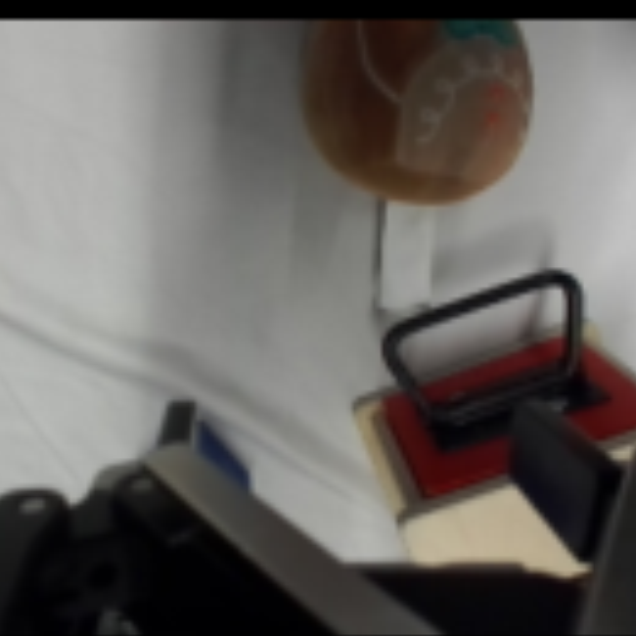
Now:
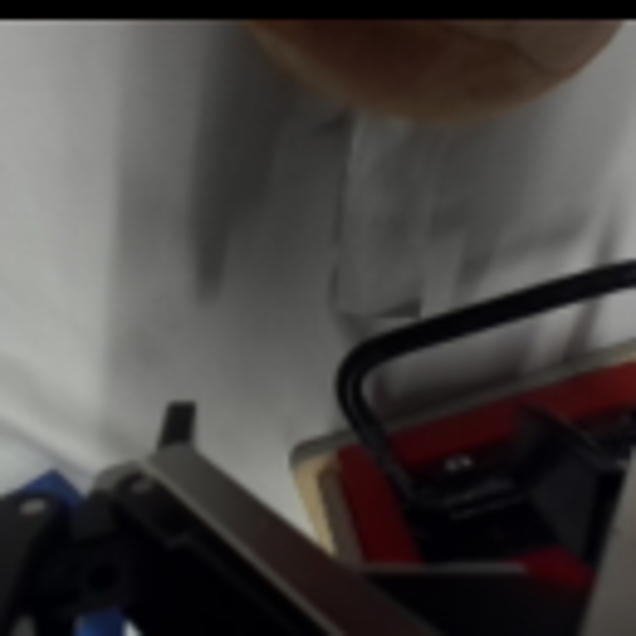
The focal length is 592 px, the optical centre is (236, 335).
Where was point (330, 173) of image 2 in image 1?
[370, 224]
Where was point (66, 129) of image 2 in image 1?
[218, 207]
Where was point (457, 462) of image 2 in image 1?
[456, 397]
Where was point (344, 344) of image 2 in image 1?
[383, 326]
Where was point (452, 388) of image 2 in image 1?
[453, 354]
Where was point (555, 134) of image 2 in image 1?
[503, 195]
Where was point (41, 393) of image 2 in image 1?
[193, 365]
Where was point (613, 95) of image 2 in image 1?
[536, 172]
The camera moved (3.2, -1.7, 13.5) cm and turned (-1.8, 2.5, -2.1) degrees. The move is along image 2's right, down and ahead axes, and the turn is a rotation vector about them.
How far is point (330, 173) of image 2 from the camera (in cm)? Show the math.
Match in image 1: (370, 224)
Lens distortion: small
Corrected for the turn = (370, 224) rotated by (1.8, -2.5, 2.1) degrees = (348, 210)
Disparity in y = 210 - 173 = 37 px
Pixels from centre = 210 - 335 = -125 px
Depth = (focal length × move down - pixels from centre × move ahead) / disparity = (592 × (-1.7) - (-125) × 13.5) / 37 = (-1006.4 - (-1687.5)) / 37 = 681.1 / 37 = 18.4 cm
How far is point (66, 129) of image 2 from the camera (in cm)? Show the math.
Match in image 1: (218, 207)
Lens distortion: small
Corrected for the turn = (218, 207) rotated by (1.8, -2.5, 2.1) degrees = (197, 186)
Disparity in x = 197 - 66 = 131 px
Pixels from centre = 197 - 236 = -39 px
Depth = (focal length × move right - pixels from centre × move ahead) / disparity = (592 × 3.2 - (-39) × 13.5) / 131 = (1894.4 - (-526.5)) / 131 = 2420.9 / 131 = 18.5 cm
